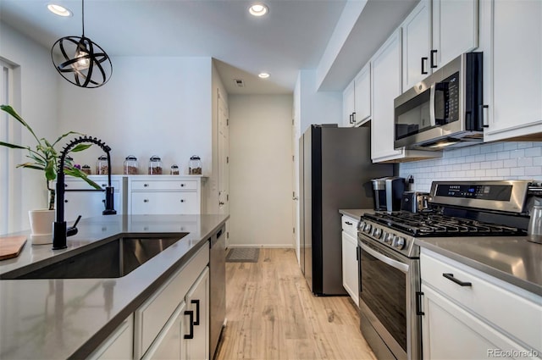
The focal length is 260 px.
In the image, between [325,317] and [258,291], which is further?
[258,291]

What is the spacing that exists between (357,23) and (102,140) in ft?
10.6

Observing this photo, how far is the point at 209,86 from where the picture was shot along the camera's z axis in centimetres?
341

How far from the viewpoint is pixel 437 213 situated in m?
1.93

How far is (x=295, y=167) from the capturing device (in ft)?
13.6

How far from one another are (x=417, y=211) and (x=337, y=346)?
1178 mm

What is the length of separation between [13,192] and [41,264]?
2770mm

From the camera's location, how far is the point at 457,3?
56.6 inches

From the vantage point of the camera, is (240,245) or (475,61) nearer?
(475,61)

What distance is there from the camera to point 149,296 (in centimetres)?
75

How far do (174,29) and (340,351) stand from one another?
327cm

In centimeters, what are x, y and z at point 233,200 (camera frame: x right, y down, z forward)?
(-68, 37, 473)

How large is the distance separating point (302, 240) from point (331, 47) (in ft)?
7.27

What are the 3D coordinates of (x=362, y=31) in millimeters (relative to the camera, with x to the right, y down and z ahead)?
(746, -1215, 2154)

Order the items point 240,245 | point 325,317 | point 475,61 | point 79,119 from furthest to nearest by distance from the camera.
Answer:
point 240,245 > point 79,119 > point 325,317 > point 475,61

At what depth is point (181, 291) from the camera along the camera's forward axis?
3.43ft

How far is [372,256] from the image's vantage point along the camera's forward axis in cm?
175

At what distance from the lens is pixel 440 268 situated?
1111 mm

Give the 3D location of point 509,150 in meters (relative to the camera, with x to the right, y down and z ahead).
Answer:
(1.32, -0.16, 1.45)

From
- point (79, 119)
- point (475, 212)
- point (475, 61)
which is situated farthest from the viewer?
point (79, 119)

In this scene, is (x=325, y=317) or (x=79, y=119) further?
(x=79, y=119)

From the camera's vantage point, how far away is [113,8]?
241cm

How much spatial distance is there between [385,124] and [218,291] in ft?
6.25
